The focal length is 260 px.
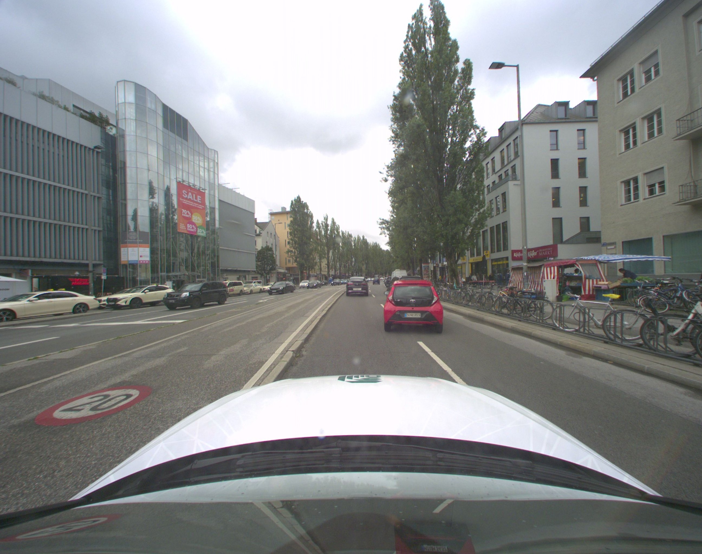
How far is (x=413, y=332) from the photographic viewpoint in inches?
278

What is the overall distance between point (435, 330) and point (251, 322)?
590 centimetres

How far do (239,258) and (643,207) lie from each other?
58.6 meters

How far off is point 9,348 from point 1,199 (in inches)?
1204

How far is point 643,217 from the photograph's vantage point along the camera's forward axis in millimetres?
18509

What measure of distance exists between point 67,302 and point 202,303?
267 inches

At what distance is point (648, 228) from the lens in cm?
1821

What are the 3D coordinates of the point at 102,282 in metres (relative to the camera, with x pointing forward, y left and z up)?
(21.46, 20.74, -0.58)

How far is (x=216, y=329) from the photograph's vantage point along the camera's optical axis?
7.71 metres

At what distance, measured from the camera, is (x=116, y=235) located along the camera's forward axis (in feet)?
110

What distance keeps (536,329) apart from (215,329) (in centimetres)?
894

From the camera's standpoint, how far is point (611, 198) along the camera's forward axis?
68.0ft

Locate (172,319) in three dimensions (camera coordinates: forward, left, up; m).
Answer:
(11.37, 7.93, -1.86)

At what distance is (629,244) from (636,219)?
6.30ft

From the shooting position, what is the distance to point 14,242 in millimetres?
24729

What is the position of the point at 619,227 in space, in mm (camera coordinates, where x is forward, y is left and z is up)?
(20223, -20282, 3662)

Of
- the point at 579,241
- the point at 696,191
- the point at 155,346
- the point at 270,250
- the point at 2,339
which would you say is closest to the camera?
the point at 155,346

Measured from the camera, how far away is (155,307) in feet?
61.1

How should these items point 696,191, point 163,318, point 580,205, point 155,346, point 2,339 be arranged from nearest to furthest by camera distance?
1. point 155,346
2. point 2,339
3. point 163,318
4. point 696,191
5. point 580,205

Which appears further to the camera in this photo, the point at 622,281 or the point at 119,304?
the point at 119,304

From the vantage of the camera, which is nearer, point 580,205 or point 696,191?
point 696,191

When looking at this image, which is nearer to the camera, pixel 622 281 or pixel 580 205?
pixel 622 281

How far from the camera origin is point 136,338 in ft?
22.6
